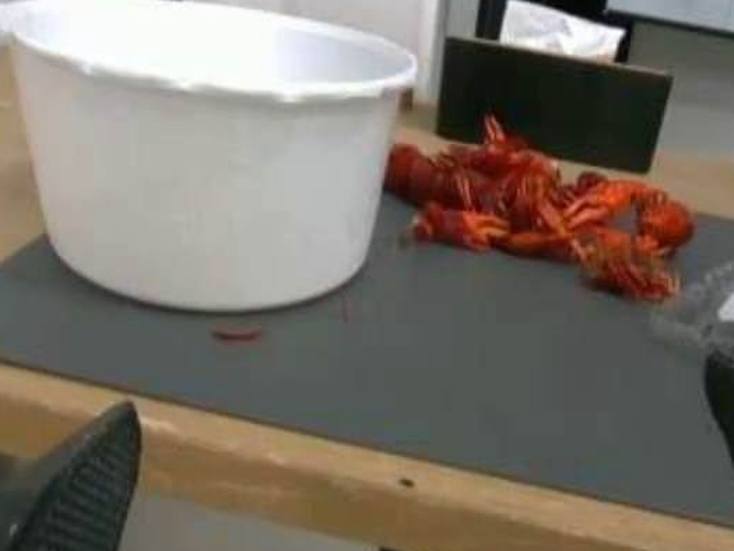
[request] The spot at pixel x=582, y=120 and the spot at pixel x=193, y=175: which is further from the camera?
[reply] The spot at pixel x=582, y=120.
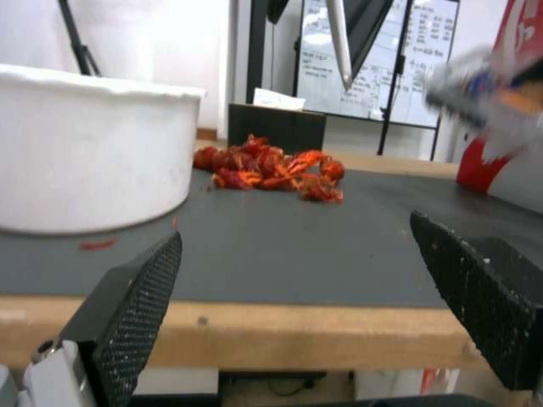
[request] The spot at pixel x=410, y=95 and the spot at pixel x=2, y=331: which is further from the camera?
[reply] The spot at pixel x=410, y=95.
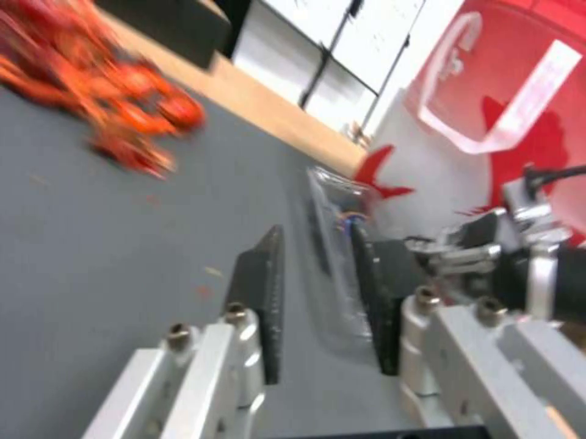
[request] The spot at pixel x=58, y=112 and the spot at pixel x=551, y=185: which is further from the camera?
[reply] The spot at pixel x=551, y=185.
